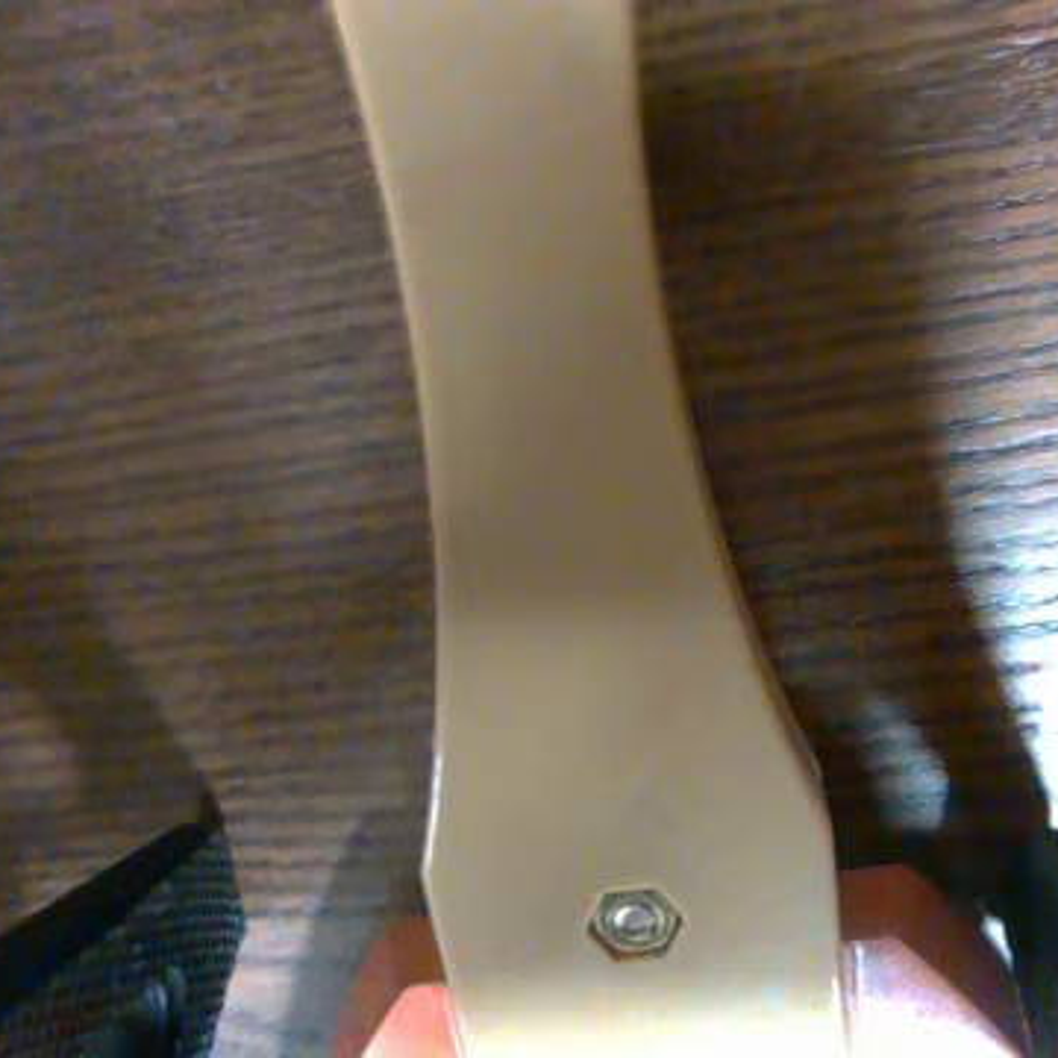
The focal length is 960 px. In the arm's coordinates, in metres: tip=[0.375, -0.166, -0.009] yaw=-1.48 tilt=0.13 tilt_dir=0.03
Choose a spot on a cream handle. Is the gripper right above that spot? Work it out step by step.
Cream handle: pixel (533, 442)
Where the gripper would land: (609, 875)
Gap right in the picture ~ -0.005 m
Gap up in the picture ~ 0.048 m
Picture right, in the arm's axes = (cos(yaw), sin(yaw)) = (cos(-1.48), sin(-1.48)) = (0.091, -0.996)
Picture up, in the arm's axes = (-sin(yaw), cos(yaw)) = (0.996, 0.091)
Move = gap right * picture right + gap up * picture up = -0.005 * (0.091, -0.996) + 0.048 * (0.996, 0.091) = (0.047, 0.009) m
Target = tip + move = (0.375, -0.166) + (0.047, 0.009) = (0.422, -0.157) m
Length of the move = sqrt(0.047**2 + 0.009**2) = 0.048 m
Lined up (within 0.02 m)? 0.048 >= 0.02, so no
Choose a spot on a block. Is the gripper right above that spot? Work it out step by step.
Block: pixel (915, 985)
Where the gripper would land: (609, 875)
Gap right in the picture ~ 0.026 m
Gap up in the picture ~ 0.001 m
Picture right, in the arm's axes = (cos(yaw), sin(yaw)) = (cos(-1.48), sin(-1.48)) = (0.091, -0.996)
Picture up, in the arm's axes = (-sin(yaw), cos(yaw)) = (0.996, 0.091)
Move = gap right * picture right + gap up * picture up = 0.026 * (0.091, -0.996) + 0.001 * (0.996, 0.091) = (0.003, -0.026) m
Target = tip + move = (0.375, -0.166) + (0.003, -0.026) = (0.378, -0.192) m
Length of the move = sqrt(0.003**2 + (-0.026)**2) = 0.026 m
Lined up (within 0.02 m)? 0.026 >= 0.02, so no
